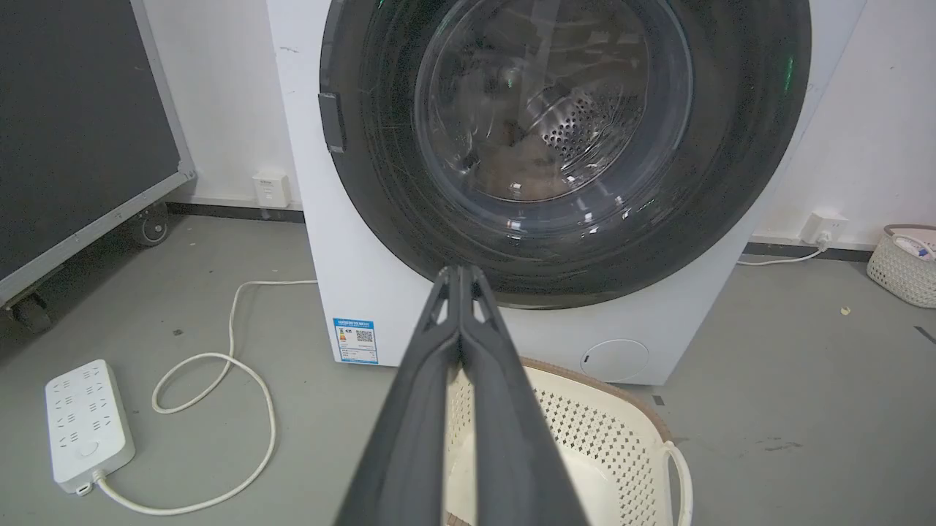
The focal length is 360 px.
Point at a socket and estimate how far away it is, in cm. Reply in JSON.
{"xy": [823, 221], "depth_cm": 102.0}
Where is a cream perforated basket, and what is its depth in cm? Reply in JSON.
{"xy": [612, 437], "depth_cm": 51.9}
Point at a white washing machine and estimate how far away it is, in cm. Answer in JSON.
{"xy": [541, 139], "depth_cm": 45.7}
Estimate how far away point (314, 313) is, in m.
0.810
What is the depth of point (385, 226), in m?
0.457
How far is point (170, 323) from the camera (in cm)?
77.0
